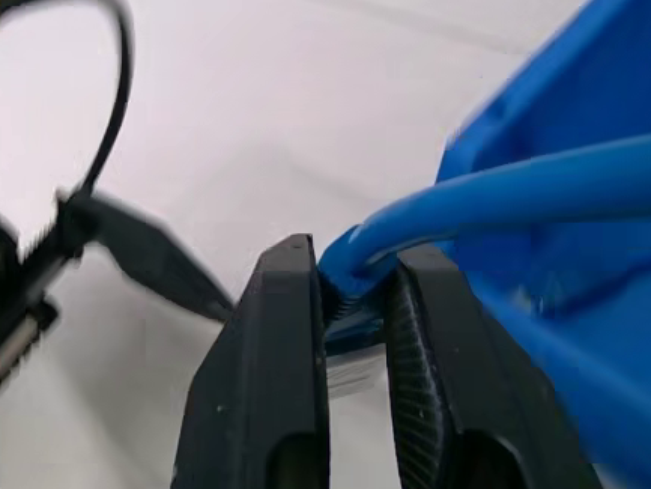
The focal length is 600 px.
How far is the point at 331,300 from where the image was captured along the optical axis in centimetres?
8.5

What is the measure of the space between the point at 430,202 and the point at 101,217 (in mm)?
159

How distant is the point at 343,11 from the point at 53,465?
323 millimetres

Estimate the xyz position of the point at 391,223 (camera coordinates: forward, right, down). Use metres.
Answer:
(0.071, 0.008, -0.003)

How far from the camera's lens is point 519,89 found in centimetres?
17.5

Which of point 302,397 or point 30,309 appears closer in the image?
point 302,397

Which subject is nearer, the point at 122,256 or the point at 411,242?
the point at 411,242

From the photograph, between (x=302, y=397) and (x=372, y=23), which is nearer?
(x=302, y=397)

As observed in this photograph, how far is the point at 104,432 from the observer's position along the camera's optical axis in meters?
0.264

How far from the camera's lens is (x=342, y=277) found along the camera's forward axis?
0.081 meters

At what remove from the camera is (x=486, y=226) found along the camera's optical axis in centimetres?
6.2

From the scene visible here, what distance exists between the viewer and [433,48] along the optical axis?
34.2 centimetres

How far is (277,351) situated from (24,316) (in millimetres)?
153

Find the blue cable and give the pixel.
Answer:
(561, 188)

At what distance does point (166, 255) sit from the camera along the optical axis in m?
0.189

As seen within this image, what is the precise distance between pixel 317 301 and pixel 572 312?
0.171 metres

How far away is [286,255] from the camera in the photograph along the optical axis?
0.083m

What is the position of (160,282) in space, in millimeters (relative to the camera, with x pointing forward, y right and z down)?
(192, -54, 12)
